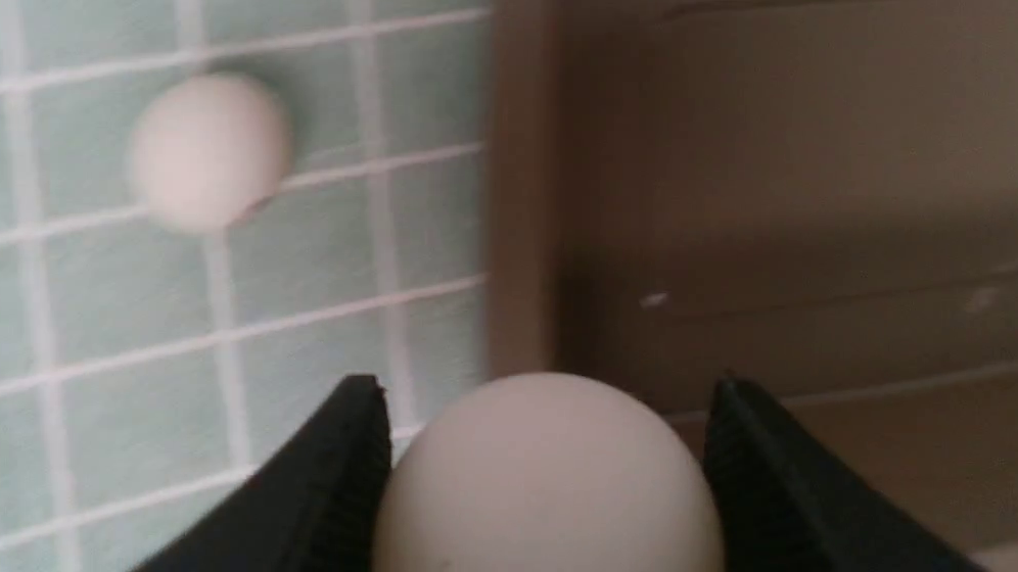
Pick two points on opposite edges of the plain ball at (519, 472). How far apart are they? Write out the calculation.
Physical size: about 3.5 cm
Endpoints: (394, 472), (701, 472)
Size in the image = 701 - 394 = 307 px
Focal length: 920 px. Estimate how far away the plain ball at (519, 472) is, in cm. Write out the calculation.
Distance from the camera = focal length * physical size / size in the image = 920 * 3.5 / 307 = 10.5 cm
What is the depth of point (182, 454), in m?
0.267
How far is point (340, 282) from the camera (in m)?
0.276
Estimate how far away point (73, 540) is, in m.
0.261
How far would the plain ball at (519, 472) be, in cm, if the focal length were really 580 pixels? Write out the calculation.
Distance from the camera = focal length * physical size / size in the image = 580 * 3.5 / 307 = 6.6 cm
